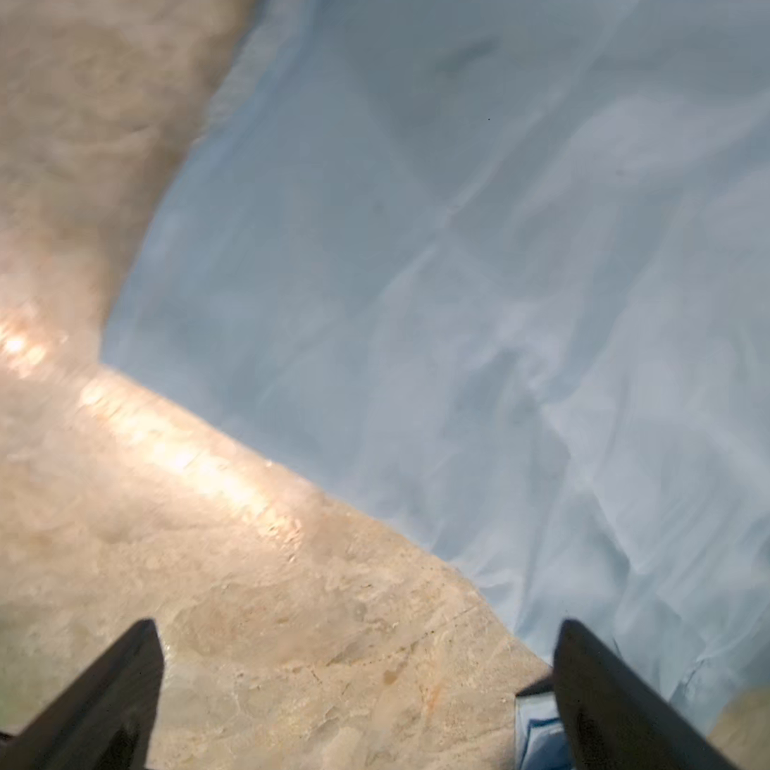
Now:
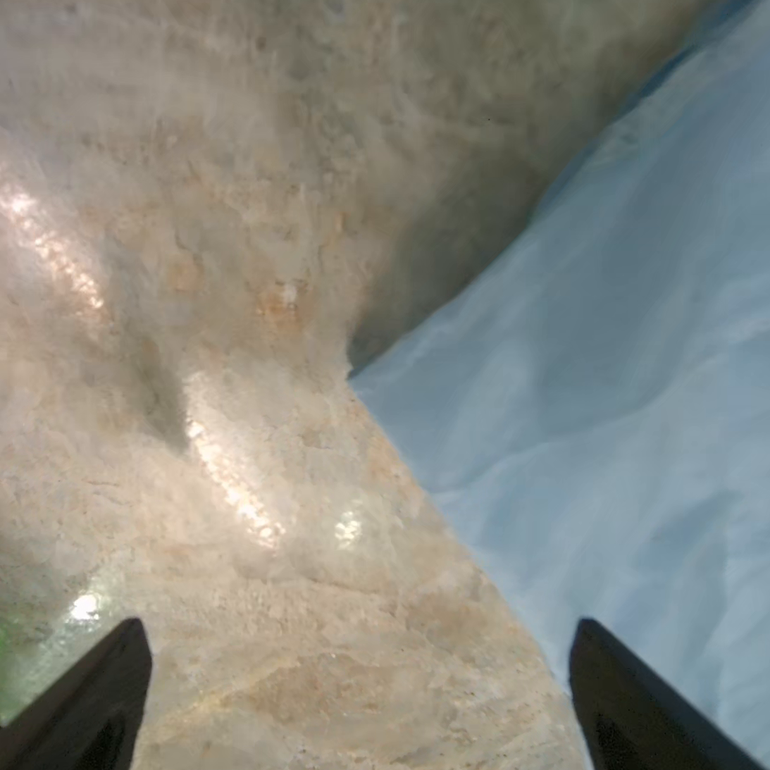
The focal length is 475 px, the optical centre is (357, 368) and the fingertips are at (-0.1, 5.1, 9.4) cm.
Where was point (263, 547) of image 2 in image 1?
[113, 514]
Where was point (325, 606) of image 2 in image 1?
[194, 547]
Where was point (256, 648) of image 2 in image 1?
[150, 598]
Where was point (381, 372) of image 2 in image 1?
[118, 335]
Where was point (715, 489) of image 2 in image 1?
[495, 350]
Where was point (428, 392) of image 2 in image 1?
[174, 335]
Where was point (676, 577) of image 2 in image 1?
[493, 434]
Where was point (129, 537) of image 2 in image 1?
out of view
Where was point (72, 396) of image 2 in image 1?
out of view
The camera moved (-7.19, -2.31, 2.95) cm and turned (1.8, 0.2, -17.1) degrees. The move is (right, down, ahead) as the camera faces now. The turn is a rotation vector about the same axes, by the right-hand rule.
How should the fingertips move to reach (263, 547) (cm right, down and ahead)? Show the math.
Same point in image 1: (113, 514)
Lens distortion: small
Corrected for the turn = (113, 514) rotated by (-1.8, -0.2, 17.1) degrees = (74, 451)
Parallax in x = 74 - 263 = -189 px
Pixels from centre = 74 - 357 = -283 px
Depth = (focal length * move right - pixels from centre * move ahead) / parallax = (475 * (-7.19) - (-283) * 2.95) / (-189) = (-3415.25 - (-834.85)) / (-189) = -2580.4 / (-189) = 13.7 cm
Right of the camera: about -2.7 cm
Down from the camera: about 4.8 cm
From the fingertips = (right, down, depth) - fingertips = (-2.7, 4.8, 13.7) - (-0.1, 5.1, 9.4) = (-2.6, -0.3, 4.3) cm
Between the fingers? no
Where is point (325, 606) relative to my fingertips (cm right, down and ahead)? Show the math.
Same point in image 1: (194, 547)
Lens distortion: small
Corrected for the turn = (194, 547) rotated by (-1.8, -0.2, 17.1) degrees = (142, 507)
Parallax in x = 142 - 325 = -183 px
Pixels from centre = 142 - 357 = -215 px
Depth = (focal length * move right - pixels from centre * move ahead) / parallax = (475 * (-7.19) - (-215) * 2.95) / (-183) = (-3415.25 - (-634.25)) / (-183) = -2781 / (-183) = 15.2 cm
Right of the camera: about -1.0 cm
Down from the camera: about 7.1 cm
From the fingertips = (right, down, depth) - fingertips = (-1.0, 7.1, 15.2) - (-0.1, 5.1, 9.4) = (-0.9, 2.0, 5.8) cm
Between the fingers? no
